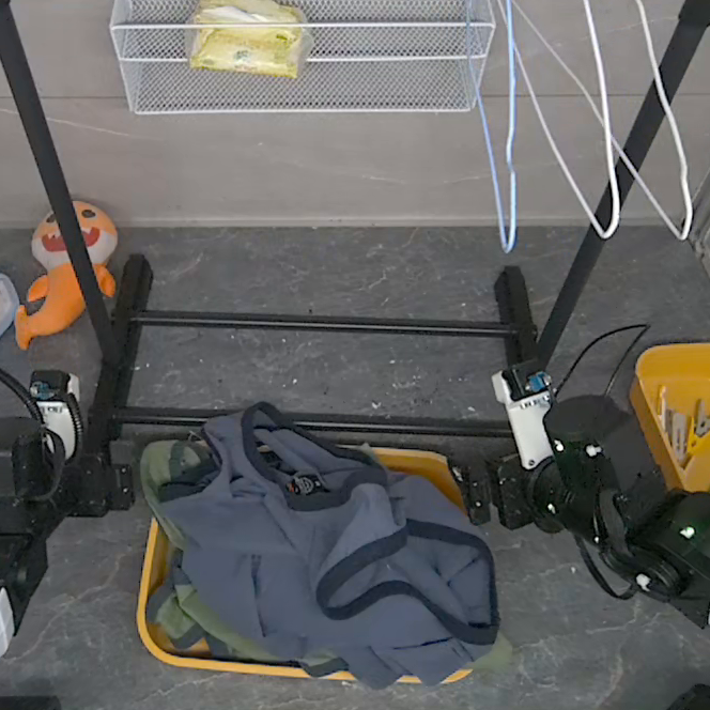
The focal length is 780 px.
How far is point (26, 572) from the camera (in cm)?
60.1
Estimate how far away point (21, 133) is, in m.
0.74
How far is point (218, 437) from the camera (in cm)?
88.3
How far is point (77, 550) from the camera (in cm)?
90.8
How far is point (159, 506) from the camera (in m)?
0.84
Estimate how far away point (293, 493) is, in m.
0.80
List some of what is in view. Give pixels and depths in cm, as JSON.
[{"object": "white wire mesh basket", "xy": [211, 42], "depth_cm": 88.2}, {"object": "yellow tissue pack", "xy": [233, 31], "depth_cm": 87.9}]
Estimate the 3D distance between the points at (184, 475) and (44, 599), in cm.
21.1
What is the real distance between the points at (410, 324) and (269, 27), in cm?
46.7
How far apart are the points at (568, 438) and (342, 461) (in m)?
0.31
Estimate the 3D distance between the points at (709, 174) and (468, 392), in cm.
53.3
